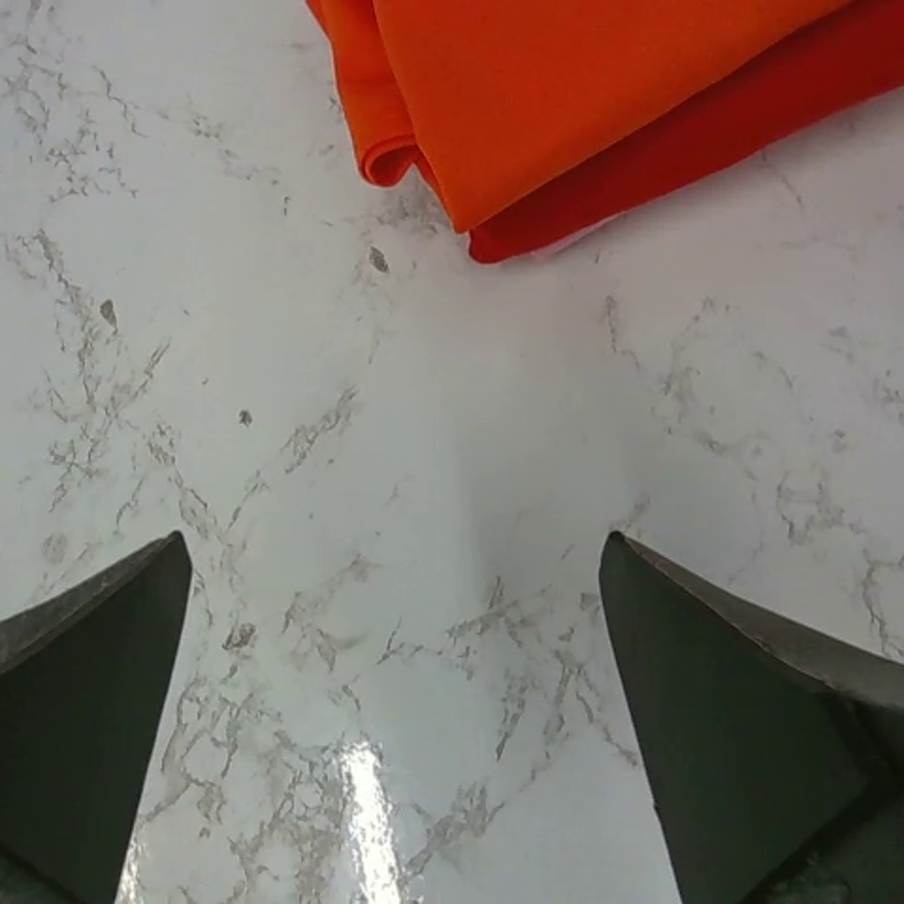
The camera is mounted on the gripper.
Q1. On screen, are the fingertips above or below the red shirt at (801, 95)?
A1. below

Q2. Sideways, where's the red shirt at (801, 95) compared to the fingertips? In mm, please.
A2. right by 117

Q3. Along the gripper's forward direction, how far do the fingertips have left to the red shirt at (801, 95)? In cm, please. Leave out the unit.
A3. 13.1

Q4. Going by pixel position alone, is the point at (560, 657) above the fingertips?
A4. no

